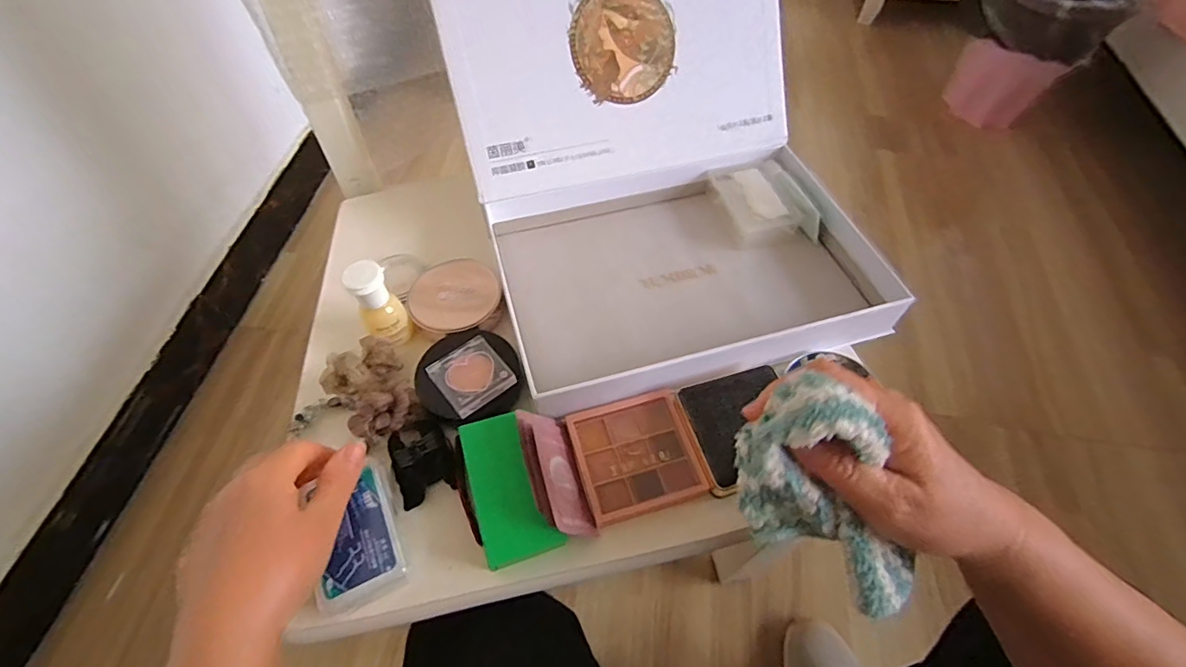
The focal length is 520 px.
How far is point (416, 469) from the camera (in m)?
0.33
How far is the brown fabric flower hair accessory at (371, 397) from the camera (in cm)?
35.8
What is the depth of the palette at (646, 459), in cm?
35.1
